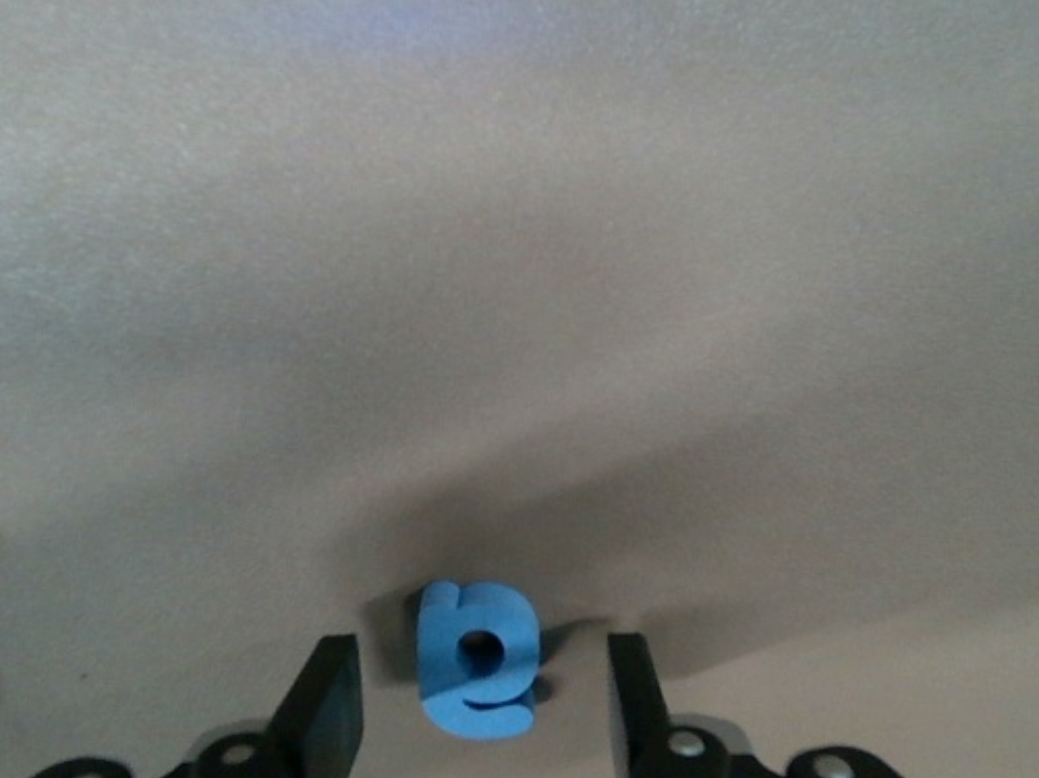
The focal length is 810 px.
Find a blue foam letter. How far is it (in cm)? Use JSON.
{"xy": [478, 631], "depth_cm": 15.9}
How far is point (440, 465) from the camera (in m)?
0.150
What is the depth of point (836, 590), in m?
0.160
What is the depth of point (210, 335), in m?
0.141
